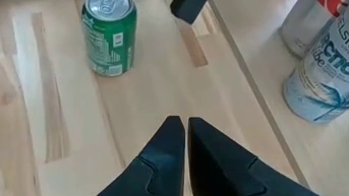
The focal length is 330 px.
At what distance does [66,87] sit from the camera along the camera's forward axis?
17.55 inches

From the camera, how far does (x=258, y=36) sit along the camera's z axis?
34.7 centimetres

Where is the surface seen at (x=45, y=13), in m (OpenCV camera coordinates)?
(-0.199, -0.130, 0.495)

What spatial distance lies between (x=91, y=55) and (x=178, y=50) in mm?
139

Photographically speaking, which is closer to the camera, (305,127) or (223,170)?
(223,170)

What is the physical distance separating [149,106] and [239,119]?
0.409 ft

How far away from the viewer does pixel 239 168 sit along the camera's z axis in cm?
7.2

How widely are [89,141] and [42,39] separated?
0.173 meters

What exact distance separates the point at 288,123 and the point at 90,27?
23.3 centimetres

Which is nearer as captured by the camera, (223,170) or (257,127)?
(223,170)

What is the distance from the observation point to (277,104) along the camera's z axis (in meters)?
0.313

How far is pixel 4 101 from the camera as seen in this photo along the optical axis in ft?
1.391

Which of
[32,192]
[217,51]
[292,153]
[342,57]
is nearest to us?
[342,57]

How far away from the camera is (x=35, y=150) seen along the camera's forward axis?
40.3cm

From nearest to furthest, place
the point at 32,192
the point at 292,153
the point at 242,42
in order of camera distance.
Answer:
the point at 292,153 → the point at 242,42 → the point at 32,192

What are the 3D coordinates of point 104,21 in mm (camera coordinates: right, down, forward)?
(-77, -84, 357)

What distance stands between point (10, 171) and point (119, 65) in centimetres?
18.3

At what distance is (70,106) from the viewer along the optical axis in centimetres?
43.4

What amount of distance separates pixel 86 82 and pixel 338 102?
0.314 meters

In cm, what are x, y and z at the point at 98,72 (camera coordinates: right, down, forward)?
(-10.6, -3.6, 45.4)

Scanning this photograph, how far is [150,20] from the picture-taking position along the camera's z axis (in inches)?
20.38

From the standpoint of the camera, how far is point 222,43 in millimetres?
519
